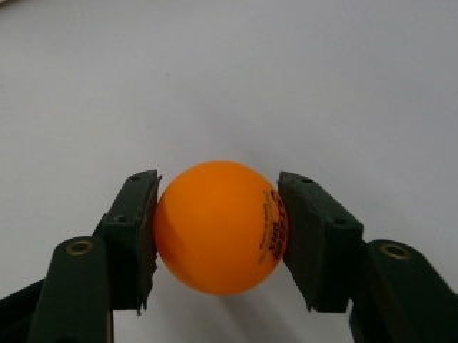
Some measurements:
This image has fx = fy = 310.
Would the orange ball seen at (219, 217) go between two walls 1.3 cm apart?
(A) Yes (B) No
(B)
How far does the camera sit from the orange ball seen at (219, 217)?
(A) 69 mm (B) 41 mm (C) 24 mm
(A)
